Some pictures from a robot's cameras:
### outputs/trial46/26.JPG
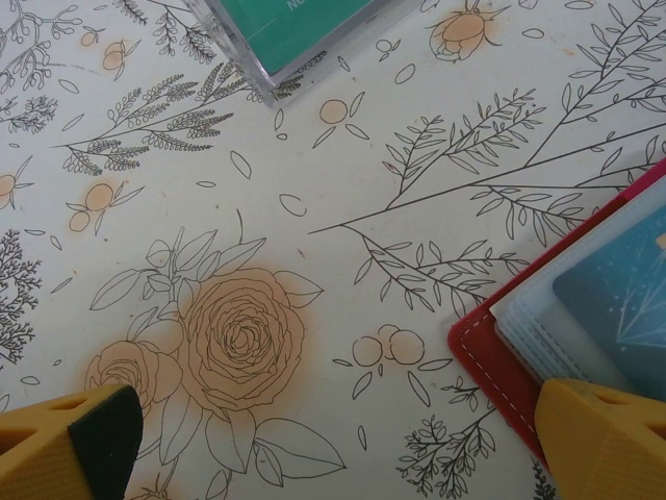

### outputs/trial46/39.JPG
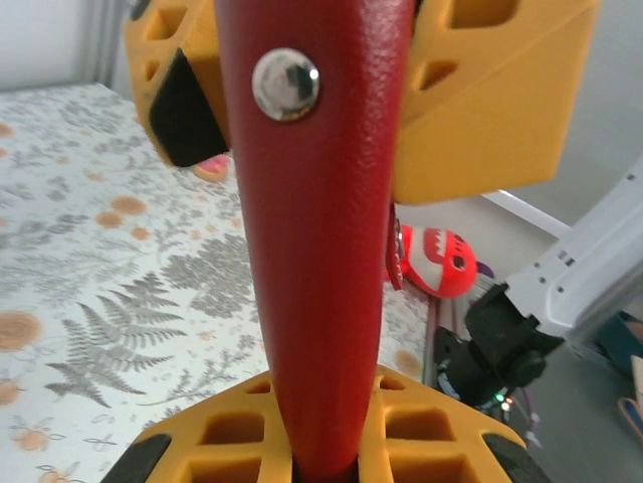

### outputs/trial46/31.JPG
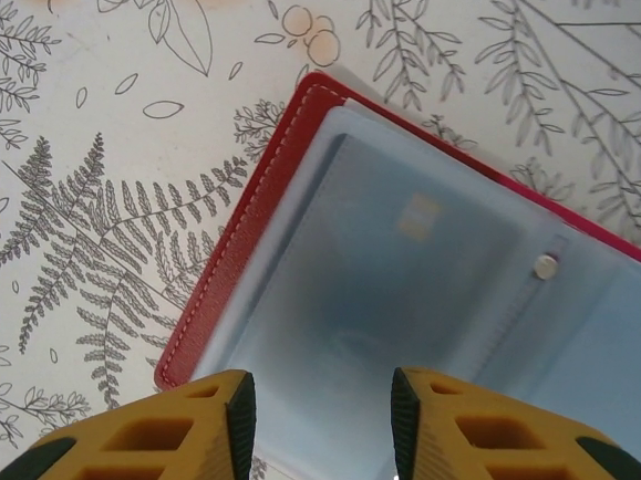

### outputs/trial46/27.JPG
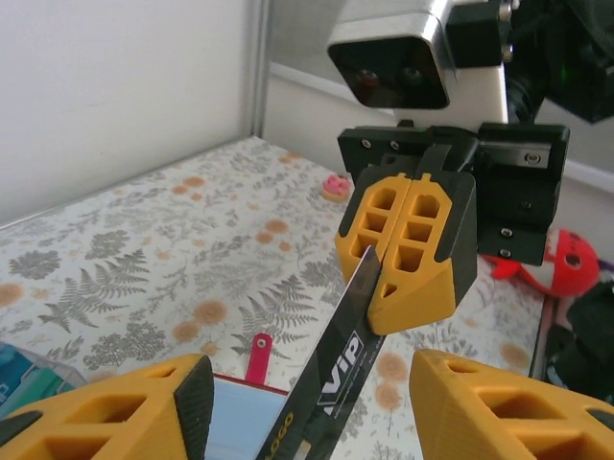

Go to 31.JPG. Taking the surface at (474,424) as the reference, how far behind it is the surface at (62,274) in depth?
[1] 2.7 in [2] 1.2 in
[1]
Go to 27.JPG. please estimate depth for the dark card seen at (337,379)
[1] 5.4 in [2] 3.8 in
[1]
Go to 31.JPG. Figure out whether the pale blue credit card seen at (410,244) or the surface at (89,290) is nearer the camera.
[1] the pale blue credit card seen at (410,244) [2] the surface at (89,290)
[1]
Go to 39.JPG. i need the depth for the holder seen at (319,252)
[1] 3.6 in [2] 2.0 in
[2]
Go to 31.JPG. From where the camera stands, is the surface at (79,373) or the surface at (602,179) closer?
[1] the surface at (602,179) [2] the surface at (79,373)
[1]
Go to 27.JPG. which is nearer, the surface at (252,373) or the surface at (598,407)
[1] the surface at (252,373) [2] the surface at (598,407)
[2]
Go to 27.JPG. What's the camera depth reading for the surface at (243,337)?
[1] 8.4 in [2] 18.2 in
[2]
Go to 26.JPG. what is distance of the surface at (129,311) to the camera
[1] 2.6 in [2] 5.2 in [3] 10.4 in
[2]
